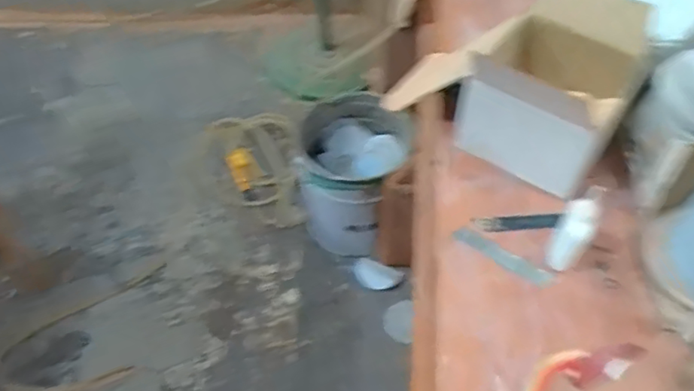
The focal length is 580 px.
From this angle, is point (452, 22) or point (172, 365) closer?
point (452, 22)

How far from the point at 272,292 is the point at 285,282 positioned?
0.142ft

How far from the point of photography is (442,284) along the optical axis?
1.772 ft

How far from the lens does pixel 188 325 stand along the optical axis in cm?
149.5

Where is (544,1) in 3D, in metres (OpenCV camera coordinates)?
(0.208, -0.204, 0.596)

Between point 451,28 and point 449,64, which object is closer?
point 449,64

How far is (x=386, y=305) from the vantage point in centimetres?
149.5

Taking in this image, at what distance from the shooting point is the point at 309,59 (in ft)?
6.854

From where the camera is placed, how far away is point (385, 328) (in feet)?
4.748

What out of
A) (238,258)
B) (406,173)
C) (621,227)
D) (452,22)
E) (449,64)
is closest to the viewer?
(621,227)

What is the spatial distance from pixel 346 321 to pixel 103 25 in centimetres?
147.5

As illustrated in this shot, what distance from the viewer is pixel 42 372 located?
142.2 cm

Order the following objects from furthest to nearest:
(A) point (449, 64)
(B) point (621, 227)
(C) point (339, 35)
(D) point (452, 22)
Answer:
(C) point (339, 35), (D) point (452, 22), (A) point (449, 64), (B) point (621, 227)

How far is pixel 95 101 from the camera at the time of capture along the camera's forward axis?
2.027 m

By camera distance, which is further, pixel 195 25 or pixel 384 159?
pixel 195 25

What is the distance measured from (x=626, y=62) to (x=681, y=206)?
0.489 ft

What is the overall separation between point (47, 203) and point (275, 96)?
793 mm

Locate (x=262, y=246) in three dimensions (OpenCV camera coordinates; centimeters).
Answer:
(-23.5, 14.1, 160.9)

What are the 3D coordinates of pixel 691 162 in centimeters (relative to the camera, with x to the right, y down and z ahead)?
(30.6, -3.0, 50.9)

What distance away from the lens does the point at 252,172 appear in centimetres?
173.0

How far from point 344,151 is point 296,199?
0.213 metres

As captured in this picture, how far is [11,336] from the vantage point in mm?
1479

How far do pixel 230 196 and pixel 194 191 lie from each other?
0.363 feet
